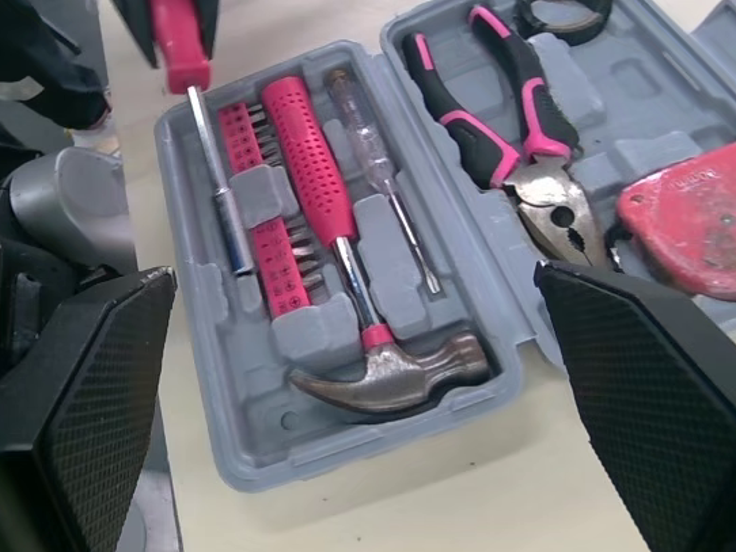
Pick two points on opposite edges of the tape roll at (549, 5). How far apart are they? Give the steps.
Actual size ~ 4.3 cm
Edge pixels: (518, 0), (609, 15)
Size in the image = sqrt((609 - 518)**2 + (15 - 0)**2) = 92 px
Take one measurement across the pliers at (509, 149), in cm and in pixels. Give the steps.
Actual size ~ 4.9 cm
Edge pixels: (467, 172), (567, 119)
Size in the image = sqrt((567 - 467)**2 + (172 - 119)**2) = 113 px
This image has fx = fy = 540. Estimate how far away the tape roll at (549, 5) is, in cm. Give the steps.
Depth = focal length * actual size / size in the image = 540 * 4.3 / 92 = 25.2 cm
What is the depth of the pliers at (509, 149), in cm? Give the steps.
Depth = focal length * actual size / size in the image = 540 * 4.9 / 113 = 23.4 cm
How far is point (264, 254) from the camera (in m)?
0.24
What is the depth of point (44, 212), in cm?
35.3
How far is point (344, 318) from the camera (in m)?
0.22
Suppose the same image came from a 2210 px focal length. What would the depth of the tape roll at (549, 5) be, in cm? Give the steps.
Depth = focal length * actual size / size in the image = 2210 * 4.3 / 92 = 103.3 cm
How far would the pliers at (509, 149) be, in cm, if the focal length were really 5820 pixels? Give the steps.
Depth = focal length * actual size / size in the image = 5820 * 4.9 / 113 = 252.4 cm
